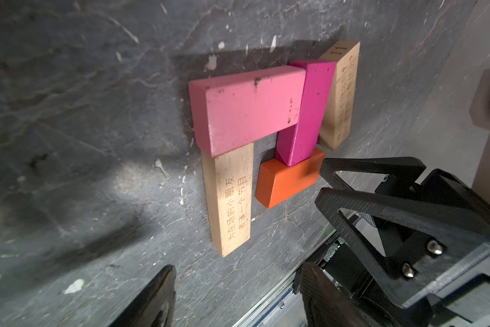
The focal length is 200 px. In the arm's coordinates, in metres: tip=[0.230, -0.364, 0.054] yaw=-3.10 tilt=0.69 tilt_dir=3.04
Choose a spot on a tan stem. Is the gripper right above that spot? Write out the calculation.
Tan stem: at (230, 199)
Spot straight below the gripper: (197, 224)
Error right in the picture ~ 0.015 m
Error up in the picture ~ 0.021 m
Picture right, in the arm's axes = (cos(yaw), sin(yaw)) = (cos(-3.10), sin(-3.10)) = (-0.999, -0.042)
Picture up, in the arm's axes = (-sin(yaw), cos(yaw)) = (0.042, -0.999)
Move = error right * picture right + error up * picture up = 0.015 * (-0.999, -0.042) + 0.021 * (0.042, -0.999) = (-0.014, -0.022) m
Goal = tip + move = (0.230, -0.364) + (-0.014, -0.022) = (0.216, -0.386) m
Length of the move = sqrt((-0.014)**2 + (-0.022)**2) = 0.026 m
Lined up (within 0.02 m)? 0.026 >= 0.02, so no
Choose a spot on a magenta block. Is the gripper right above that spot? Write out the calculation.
Magenta block: at (304, 111)
Spot straight below the gripper: (197, 224)
Error right in the picture ~ 0.069 m
Error up in the picture ~ 0.057 m
Picture right, in the arm's axes = (cos(yaw), sin(yaw)) = (cos(-3.10), sin(-3.10)) = (-0.999, -0.042)
Picture up, in the arm's axes = (-sin(yaw), cos(yaw)) = (0.042, -0.999)
Move = error right * picture right + error up * picture up = 0.069 * (-0.999, -0.042) + 0.057 * (0.042, -0.999) = (-0.067, -0.060) m
Goal = tip + move = (0.230, -0.364) + (-0.067, -0.060) = (0.163, -0.424) m
Length of the move = sqrt((-0.067)**2 + (-0.060)**2) = 0.090 m
Lined up (within 0.02 m)? 0.090 >= 0.02, so no
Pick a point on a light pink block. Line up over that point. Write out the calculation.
Light pink block: at (248, 105)
Spot straight below the gripper: (197, 224)
Error right in the picture ~ 0.024 m
Error up in the picture ~ 0.069 m
Picture right, in the arm's axes = (cos(yaw), sin(yaw)) = (cos(-3.10), sin(-3.10)) = (-0.999, -0.042)
Picture up, in the arm's axes = (-sin(yaw), cos(yaw)) = (0.042, -0.999)
Move = error right * picture right + error up * picture up = 0.024 * (-0.999, -0.042) + 0.069 * (0.042, -0.999) = (-0.021, -0.070) m
Goal = tip + move = (0.230, -0.364) + (-0.021, -0.070) = (0.209, -0.434) m
Length of the move = sqrt((-0.021)**2 + (-0.070)**2) = 0.073 m
Lined up before the move (within 0.02 m)? 0.073 >= 0.02, so no
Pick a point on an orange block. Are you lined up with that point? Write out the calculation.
Orange block: at (287, 178)
Spot straight below the gripper: (197, 224)
Error right in the picture ~ 0.063 m
Error up in the picture ~ 0.014 m
Picture right, in the arm's axes = (cos(yaw), sin(yaw)) = (cos(-3.10), sin(-3.10)) = (-0.999, -0.042)
Picture up, in the arm's axes = (-sin(yaw), cos(yaw)) = (0.042, -0.999)
Move = error right * picture right + error up * picture up = 0.063 * (-0.999, -0.042) + 0.014 * (0.042, -0.999) = (-0.062, -0.017) m
Goal = tip + move = (0.230, -0.364) + (-0.062, -0.017) = (0.168, -0.381) m
Length of the move = sqrt((-0.062)**2 + (-0.017)**2) = 0.064 m
Lined up (within 0.02 m)? 0.064 >= 0.02, so no
